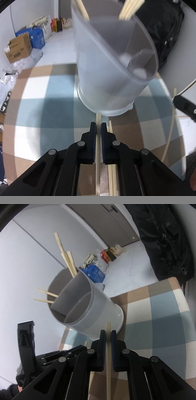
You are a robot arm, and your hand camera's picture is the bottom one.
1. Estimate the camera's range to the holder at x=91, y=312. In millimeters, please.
155 mm
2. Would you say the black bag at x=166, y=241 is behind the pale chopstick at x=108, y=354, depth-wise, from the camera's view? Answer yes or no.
yes
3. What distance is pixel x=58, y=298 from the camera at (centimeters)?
19.3 cm
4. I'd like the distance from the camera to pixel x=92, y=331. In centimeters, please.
17.9 cm
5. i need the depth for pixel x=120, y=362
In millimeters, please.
60 mm
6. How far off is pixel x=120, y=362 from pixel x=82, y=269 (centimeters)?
128.5 cm
